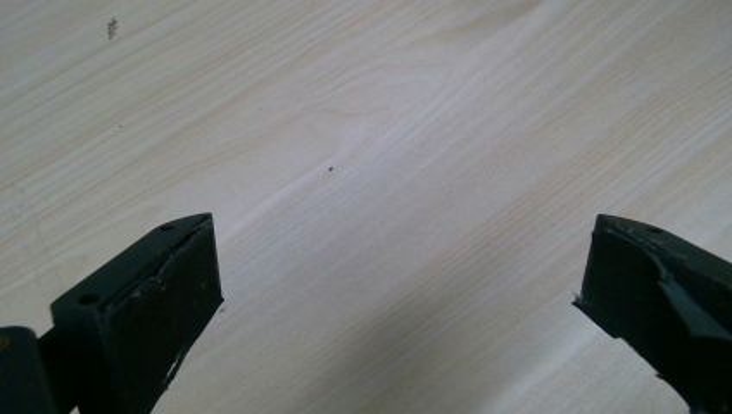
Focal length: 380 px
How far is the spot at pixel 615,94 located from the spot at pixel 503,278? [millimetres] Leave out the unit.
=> 100
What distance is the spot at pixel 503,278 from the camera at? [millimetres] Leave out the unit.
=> 148
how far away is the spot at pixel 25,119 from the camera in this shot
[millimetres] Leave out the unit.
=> 206
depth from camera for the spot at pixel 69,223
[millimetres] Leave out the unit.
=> 180
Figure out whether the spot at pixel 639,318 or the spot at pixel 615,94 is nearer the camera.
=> spot at pixel 639,318
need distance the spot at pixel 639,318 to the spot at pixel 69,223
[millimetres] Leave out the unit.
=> 226
